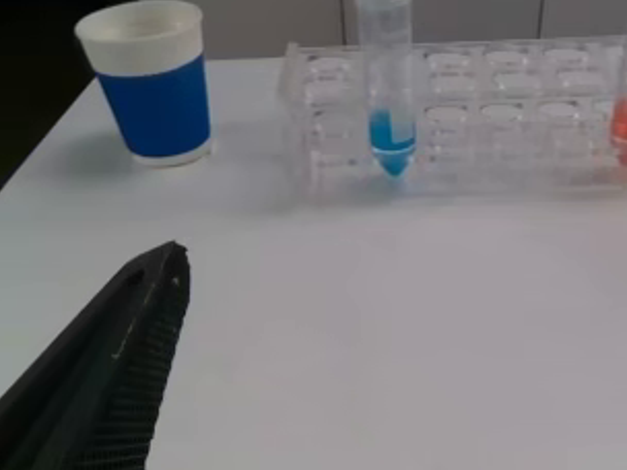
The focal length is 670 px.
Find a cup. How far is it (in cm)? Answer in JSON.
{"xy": [159, 54], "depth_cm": 40.8}
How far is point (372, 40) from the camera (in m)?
0.370
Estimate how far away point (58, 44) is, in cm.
269.1
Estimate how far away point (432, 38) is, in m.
1.357
